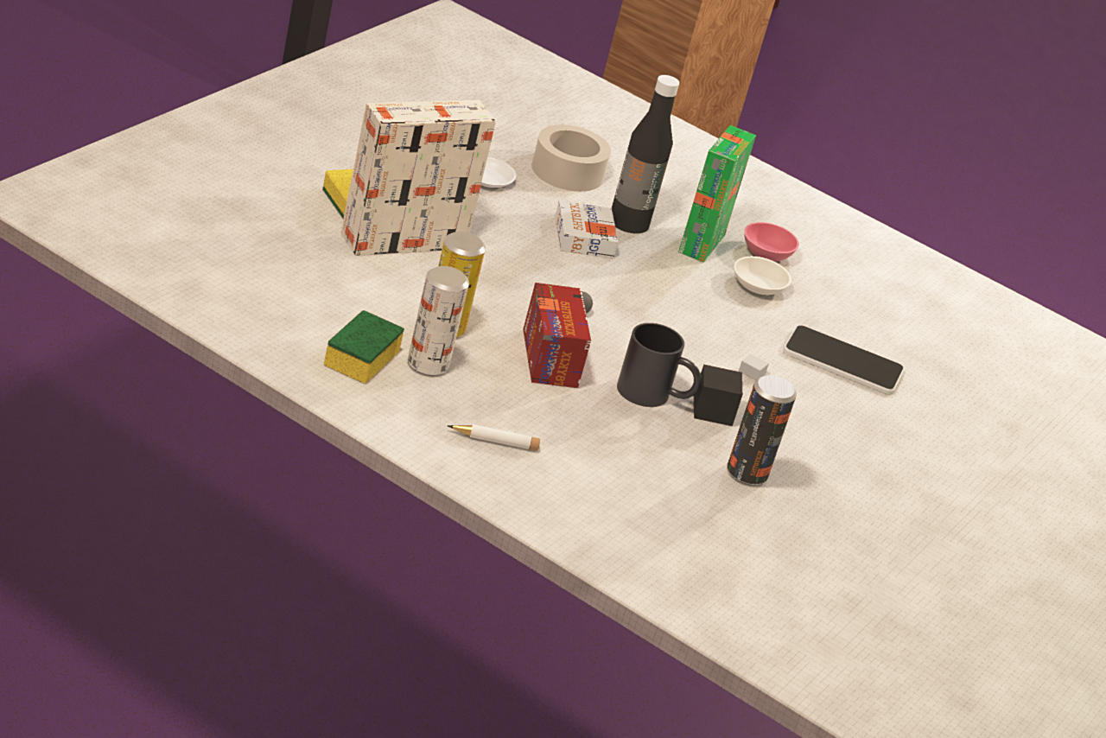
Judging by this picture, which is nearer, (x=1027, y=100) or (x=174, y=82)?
(x=174, y=82)

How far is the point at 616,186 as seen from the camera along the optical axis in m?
3.287

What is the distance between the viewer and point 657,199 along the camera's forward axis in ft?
10.417

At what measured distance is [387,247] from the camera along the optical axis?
2.991 m

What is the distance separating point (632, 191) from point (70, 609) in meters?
1.028

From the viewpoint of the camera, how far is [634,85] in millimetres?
4231

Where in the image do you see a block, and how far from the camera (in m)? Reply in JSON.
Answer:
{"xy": [753, 366], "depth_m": 2.936}

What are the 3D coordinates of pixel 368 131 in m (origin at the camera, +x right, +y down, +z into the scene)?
(-0.239, -0.307, 2.904)

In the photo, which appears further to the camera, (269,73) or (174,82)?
(174,82)

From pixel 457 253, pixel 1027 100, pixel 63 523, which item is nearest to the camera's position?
pixel 457 253

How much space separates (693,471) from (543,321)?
267mm

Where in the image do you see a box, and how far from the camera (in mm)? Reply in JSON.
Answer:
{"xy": [556, 335], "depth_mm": 2787}

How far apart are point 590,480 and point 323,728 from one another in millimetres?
750

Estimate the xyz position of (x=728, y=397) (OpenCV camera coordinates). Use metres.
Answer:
(0.221, 0.036, 2.820)

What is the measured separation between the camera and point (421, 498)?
2.627 m

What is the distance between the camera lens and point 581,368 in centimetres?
281.9

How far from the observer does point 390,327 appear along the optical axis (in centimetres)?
279.1

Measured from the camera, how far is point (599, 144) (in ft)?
10.752

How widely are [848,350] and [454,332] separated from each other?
59.1cm
